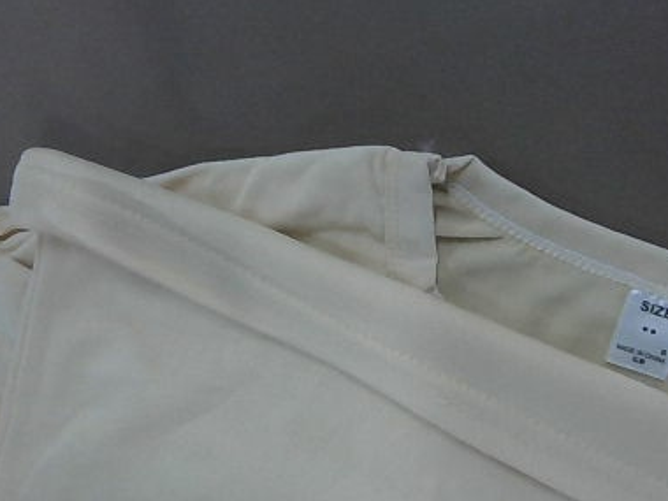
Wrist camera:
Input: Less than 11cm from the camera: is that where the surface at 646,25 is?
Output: no
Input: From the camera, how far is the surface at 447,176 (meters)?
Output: It's about 0.274m away.
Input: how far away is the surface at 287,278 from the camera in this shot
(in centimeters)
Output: The depth is 29.4cm.
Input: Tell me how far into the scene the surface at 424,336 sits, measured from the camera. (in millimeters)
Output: Somewhere near 276mm.
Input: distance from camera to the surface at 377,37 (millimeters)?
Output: The surface at 377,37 sits about 275mm away.
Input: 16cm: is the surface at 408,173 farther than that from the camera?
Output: yes
